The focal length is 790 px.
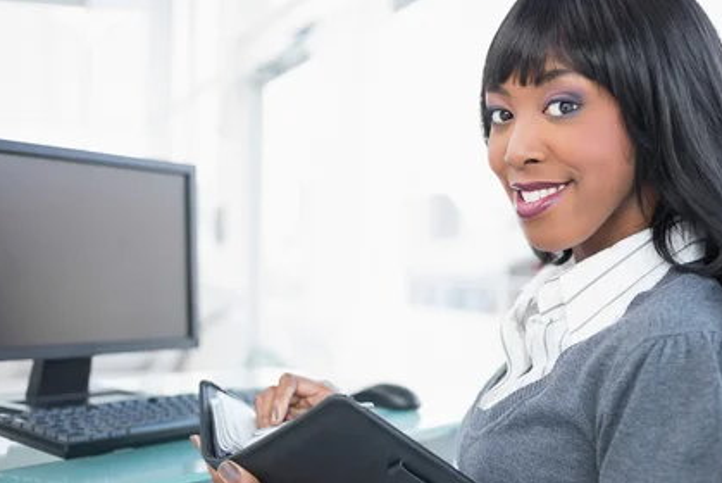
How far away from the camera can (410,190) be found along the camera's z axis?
2.47m

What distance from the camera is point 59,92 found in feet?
19.7

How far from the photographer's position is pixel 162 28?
602cm

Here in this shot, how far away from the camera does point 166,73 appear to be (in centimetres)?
590

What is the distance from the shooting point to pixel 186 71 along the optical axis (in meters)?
5.38

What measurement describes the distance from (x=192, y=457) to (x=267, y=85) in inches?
123

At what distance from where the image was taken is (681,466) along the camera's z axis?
0.63 m

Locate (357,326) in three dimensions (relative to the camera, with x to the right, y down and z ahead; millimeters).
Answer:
(-10, 281, 2579)

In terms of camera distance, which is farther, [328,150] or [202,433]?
[328,150]

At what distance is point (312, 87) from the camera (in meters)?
3.11

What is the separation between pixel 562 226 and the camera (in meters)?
0.82

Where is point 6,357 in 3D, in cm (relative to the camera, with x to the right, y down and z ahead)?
(-57, 19, 130)

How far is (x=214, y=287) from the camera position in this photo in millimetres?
3781

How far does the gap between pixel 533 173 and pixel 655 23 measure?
0.62 ft

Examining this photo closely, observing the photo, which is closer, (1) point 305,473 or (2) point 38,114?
(1) point 305,473

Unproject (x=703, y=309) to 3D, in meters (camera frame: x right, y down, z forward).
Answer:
(0.31, 0.06, 0.71)

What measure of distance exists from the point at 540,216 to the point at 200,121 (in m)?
4.32

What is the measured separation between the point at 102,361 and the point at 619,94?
6.69 feet

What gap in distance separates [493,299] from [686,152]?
1407 millimetres

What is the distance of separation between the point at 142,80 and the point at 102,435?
5.37 metres

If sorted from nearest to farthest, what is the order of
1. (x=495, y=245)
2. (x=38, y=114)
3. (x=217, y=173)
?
(x=495, y=245), (x=217, y=173), (x=38, y=114)

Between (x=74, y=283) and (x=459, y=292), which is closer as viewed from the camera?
(x=74, y=283)

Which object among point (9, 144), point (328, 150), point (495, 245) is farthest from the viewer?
point (328, 150)
